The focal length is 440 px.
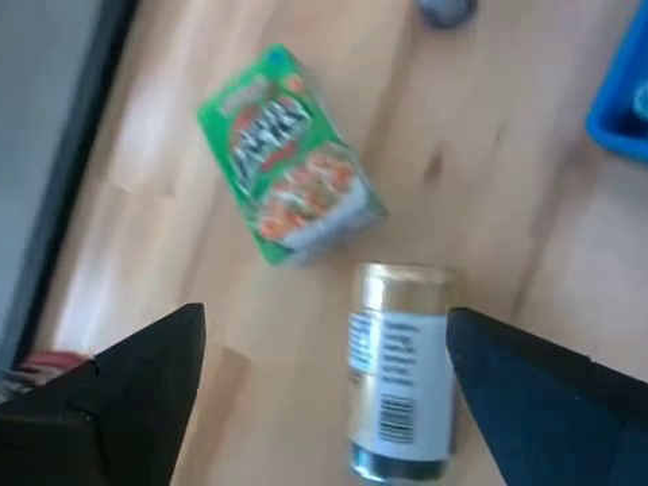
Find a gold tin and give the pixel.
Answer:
(404, 374)

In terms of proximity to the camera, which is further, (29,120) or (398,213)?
(29,120)

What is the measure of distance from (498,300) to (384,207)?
3.38 inches

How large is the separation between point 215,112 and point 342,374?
0.619 feet

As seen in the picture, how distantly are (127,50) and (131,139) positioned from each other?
0.078 metres

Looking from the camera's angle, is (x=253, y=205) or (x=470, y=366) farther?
(x=253, y=205)

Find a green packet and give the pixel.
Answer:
(284, 172)

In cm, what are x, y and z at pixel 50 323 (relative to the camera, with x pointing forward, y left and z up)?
(37.1, 24.6, -7.2)

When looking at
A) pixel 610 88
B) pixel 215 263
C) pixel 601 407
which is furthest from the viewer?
pixel 215 263

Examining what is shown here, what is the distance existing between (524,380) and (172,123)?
32.5 cm

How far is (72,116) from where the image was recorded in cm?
35.1

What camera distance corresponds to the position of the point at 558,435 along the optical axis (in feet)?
0.238

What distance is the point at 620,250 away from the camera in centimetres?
24.0

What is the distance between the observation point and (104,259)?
0.354 m

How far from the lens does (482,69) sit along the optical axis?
26.7cm

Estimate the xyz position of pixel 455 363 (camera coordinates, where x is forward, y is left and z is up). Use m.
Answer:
(0.106, -0.031, -0.029)

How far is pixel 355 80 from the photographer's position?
29.2cm

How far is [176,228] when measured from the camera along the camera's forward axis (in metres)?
0.332

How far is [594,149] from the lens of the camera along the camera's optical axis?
24.7 cm
